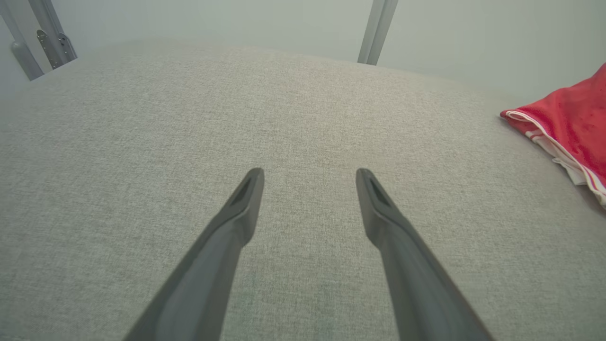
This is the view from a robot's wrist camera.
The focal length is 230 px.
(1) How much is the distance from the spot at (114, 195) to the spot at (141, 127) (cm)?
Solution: about 7.6cm
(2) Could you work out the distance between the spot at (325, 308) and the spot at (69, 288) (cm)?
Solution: about 15.1cm
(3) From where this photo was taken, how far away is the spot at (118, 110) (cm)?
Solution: about 22.5cm
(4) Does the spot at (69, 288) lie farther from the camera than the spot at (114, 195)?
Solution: no
